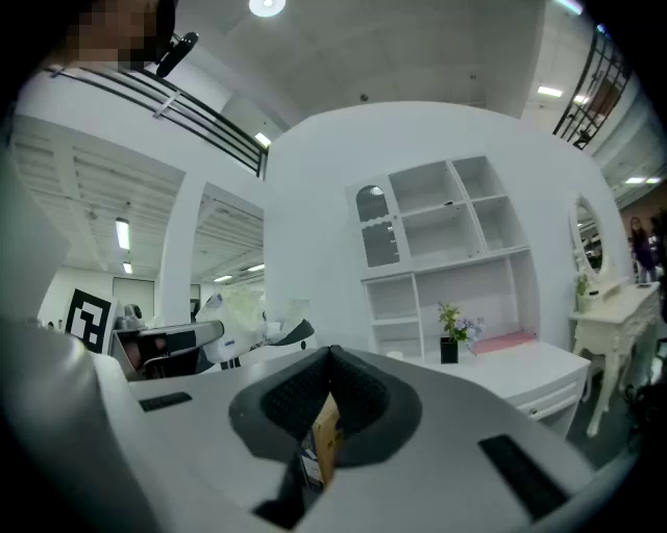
### Give the depth of the potted plant seen at (451,335) relative to the camera. (in m)
Around 0.67 meters.

### How far from the potted plant seen at (451,335) is the shelf seen at (448,255)? (in m)
Around 0.51 meters.

### distance from camera to the surface at (335,184)? (in m)
Around 1.35 meters.

### farther from camera: the surface at (211,258) or the shelf seen at (448,255)?
The surface at (211,258).

### How far is it from the surface at (211,258) over to the surface at (456,316)? (in m)
Around 4.65 meters.

